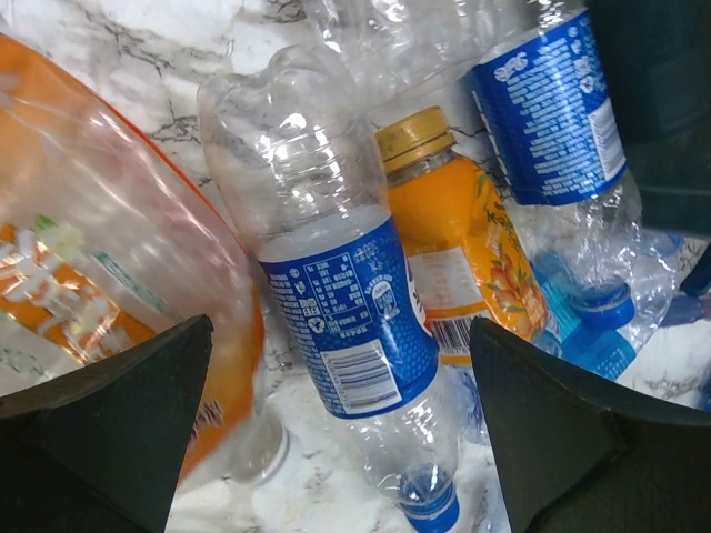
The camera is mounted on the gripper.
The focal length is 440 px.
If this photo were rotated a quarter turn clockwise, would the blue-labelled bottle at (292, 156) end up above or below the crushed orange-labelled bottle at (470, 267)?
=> Above
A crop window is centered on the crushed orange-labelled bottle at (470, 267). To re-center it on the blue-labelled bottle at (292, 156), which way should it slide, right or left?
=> Left
